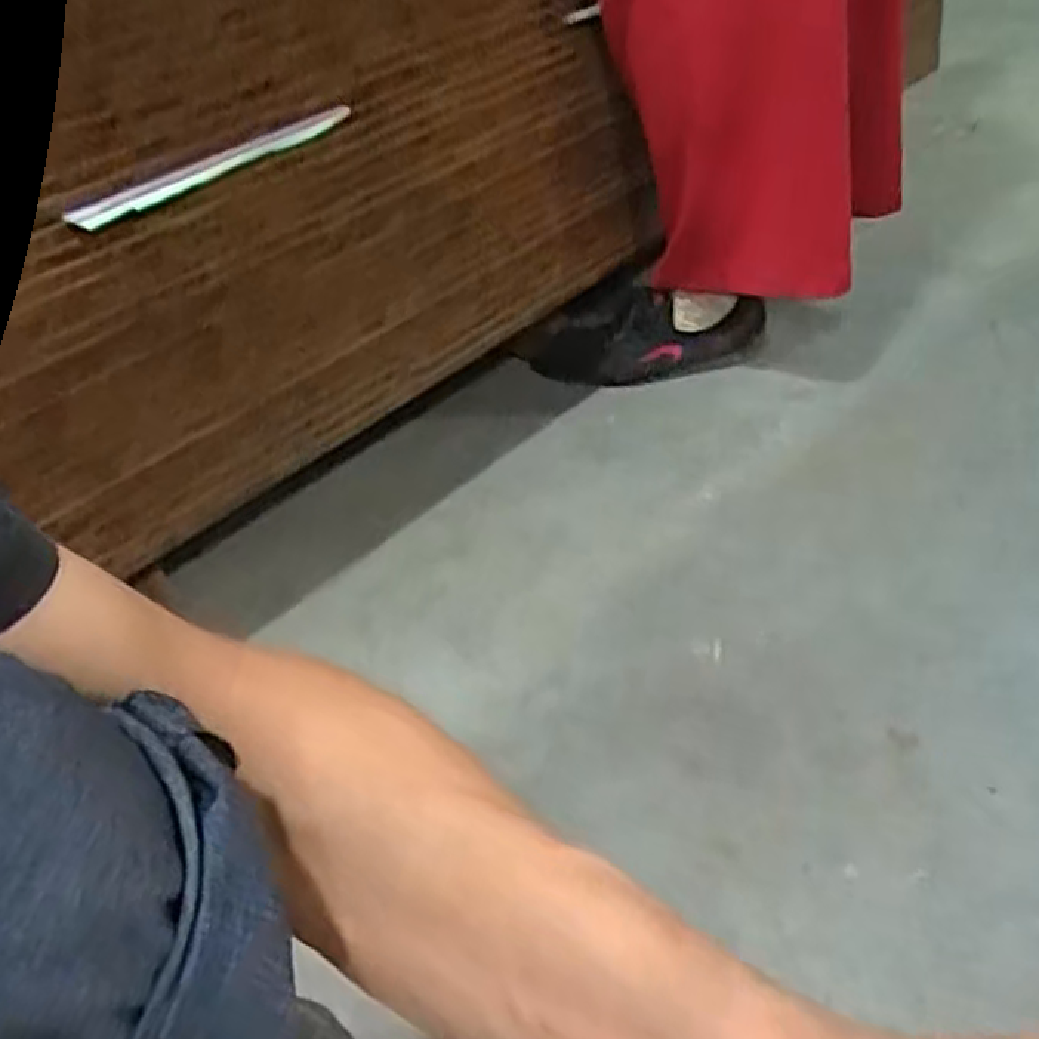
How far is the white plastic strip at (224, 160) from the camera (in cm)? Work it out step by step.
Edges: (67, 225), (352, 113)
Physical size ≈ 22.3 cm
Apparent size = √((352 − 67)² + (225 − 113)²) = 306 px
Focal length ≈ 1040 px
Distance = focal length × physical size / apparent size = 1040 × 22.3 / 306 = 75.8 cm
